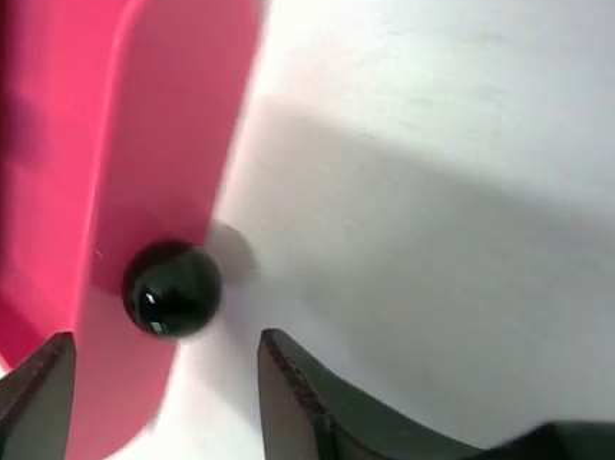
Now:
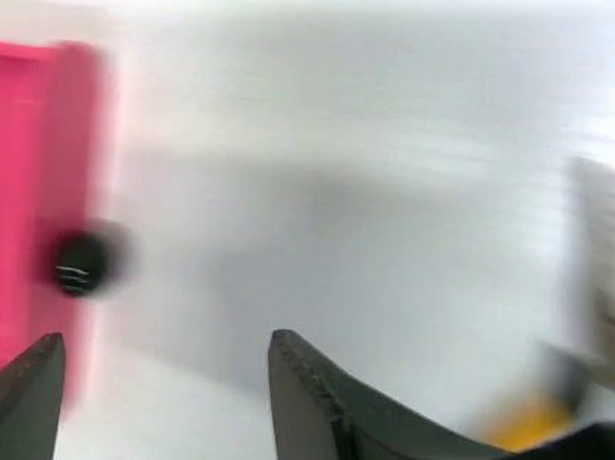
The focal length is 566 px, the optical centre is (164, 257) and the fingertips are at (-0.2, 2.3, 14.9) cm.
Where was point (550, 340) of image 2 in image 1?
out of view
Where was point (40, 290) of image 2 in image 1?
[104, 300]
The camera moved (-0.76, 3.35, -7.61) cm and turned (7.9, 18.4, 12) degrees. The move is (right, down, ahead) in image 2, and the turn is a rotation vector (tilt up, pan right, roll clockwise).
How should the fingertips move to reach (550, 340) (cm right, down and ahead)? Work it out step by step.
Match in image 1: out of view, so can't triangulate
Depth by eye: about 17.8 cm
Right of the camera: about 12.3 cm
Down from the camera: about 2.6 cm
From the fingertips = (right, down, depth) - fingertips = (12.3, 2.6, 17.8) - (-0.2, 2.3, 14.9) = (12.5, 0.3, 2.9) cm
Would the fingertips close on that exact spot? no
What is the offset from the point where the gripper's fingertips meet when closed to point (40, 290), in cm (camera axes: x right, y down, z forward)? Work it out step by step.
Match in image 1: (104, 300)
Lens distortion: small
Corrected for the turn = (104, 300) rotated by (-7.9, -18.4, -12) degrees = (-75, 421)
Shift in y = 421 - 290 = 131 px
Pixels from centre = 421 - 257 = 164 px
Depth = (focal length * move down - pixels from centre * move ahead) / shift = (566 * 3.35 - 164 * (-7.61)) / 131 = (1896.1 - (-1248.04)) / 131 = 3144.14 / 131 = 24.0 cm
Right of the camera = (x - centre x) * depth / focal length = (40 - 164) * 24.0 / 566 = -5.3 cm
Down from the camera = (y - centre y) * depth / focal length = (290 - 257) * 24.0 / 566 = 1.4 cm
From the fingertips = (right, down, depth) - fingertips = (-5.3, 1.4, 24.0) - (-0.2, 2.3, 14.9) = (-5.1, -0.9, 9.1) cm
Would the fingertips close on that exact spot? no
